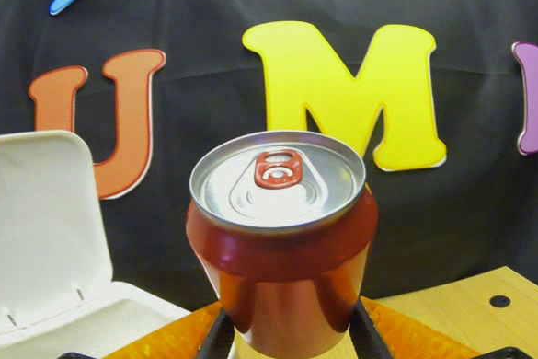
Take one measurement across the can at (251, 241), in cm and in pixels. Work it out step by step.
Actual size ~ 5.5 cm
Edge pixels: (187, 236), (368, 251)
Size in pixels = sqrt((368 - 187)**2 + (251 - 236)**2) = 182 px
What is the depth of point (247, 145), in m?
0.10
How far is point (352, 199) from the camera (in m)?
0.08
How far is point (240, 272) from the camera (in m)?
0.08
